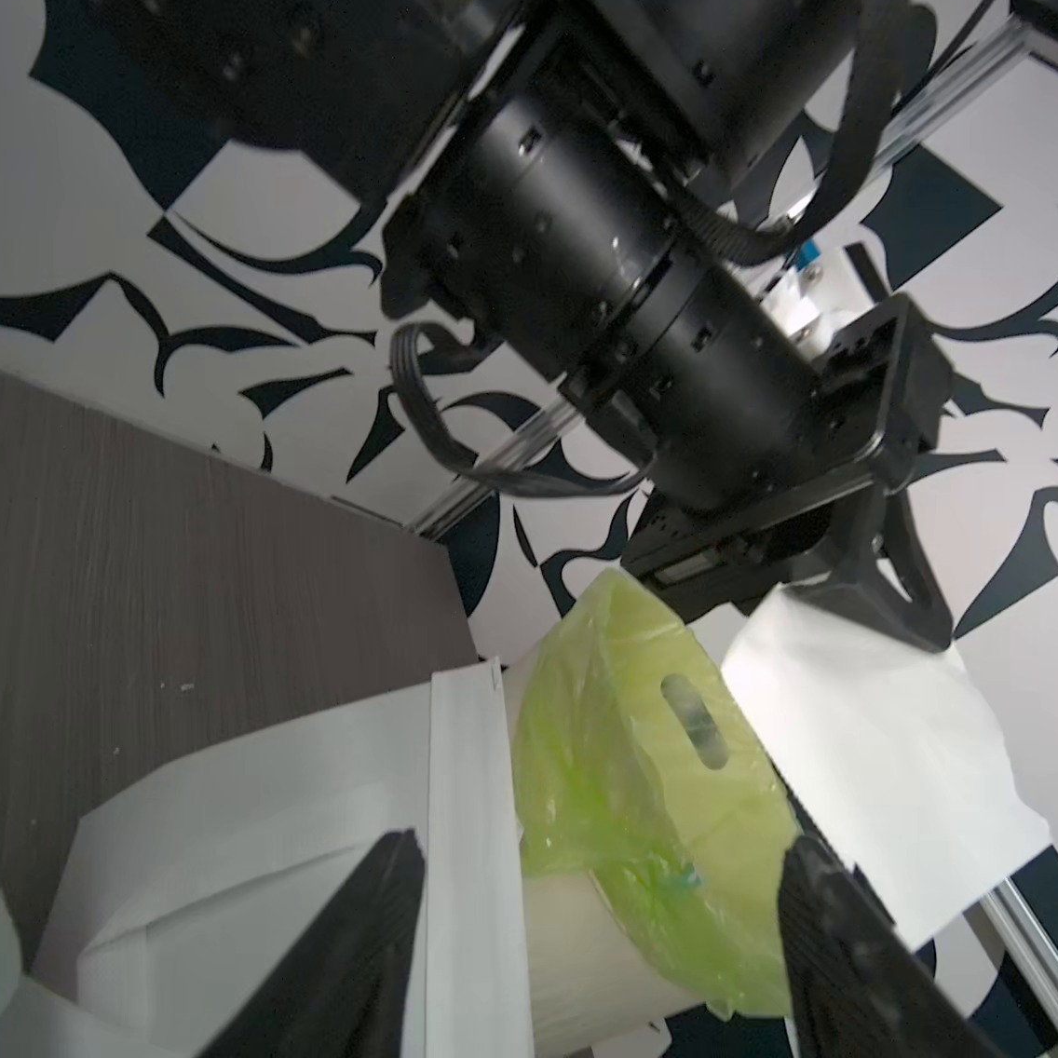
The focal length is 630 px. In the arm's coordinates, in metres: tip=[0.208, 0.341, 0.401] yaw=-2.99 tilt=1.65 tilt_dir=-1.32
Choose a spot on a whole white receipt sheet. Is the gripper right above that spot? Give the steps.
Whole white receipt sheet: pixel (872, 718)
Going straight down, the gripper lands: left of the image
Error right in the image ≈ 0.067 m
Error up in the image ≈ 0.073 m
Image right, in the arm's axes = (cos(yaw), sin(yaw)) = (cos(-2.99), sin(-2.99)) = (-0.989, -0.151)
Image up, in the arm's axes = (-sin(yaw), cos(yaw)) = (0.151, -0.989)
Move = error right * image right + error up * image up = 0.067 * (-0.989, -0.151) + 0.073 * (0.151, -0.989) = (-0.055, -0.082) m
New position = tip + move = (0.208, 0.341) + (-0.055, -0.082) = (0.153, 0.259) m
Distance to move = sqrt((-0.055)^2 + (-0.082)^2) = 0.099 m
Lined up (within 0.02 m)? 0.099 >= 0.02, so no
